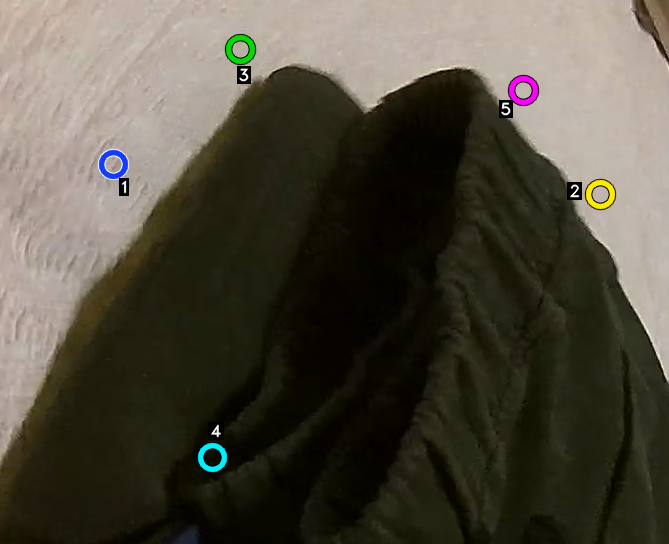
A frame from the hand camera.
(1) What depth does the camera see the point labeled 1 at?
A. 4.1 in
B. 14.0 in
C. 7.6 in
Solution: C
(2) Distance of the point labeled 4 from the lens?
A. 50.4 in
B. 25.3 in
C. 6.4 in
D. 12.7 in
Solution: C
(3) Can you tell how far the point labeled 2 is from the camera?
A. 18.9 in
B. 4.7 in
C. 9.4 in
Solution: A
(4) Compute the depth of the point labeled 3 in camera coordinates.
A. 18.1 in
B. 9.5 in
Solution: B
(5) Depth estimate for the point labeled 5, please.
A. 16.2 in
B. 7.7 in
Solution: A
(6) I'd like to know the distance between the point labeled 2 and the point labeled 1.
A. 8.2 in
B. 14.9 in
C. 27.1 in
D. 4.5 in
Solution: B
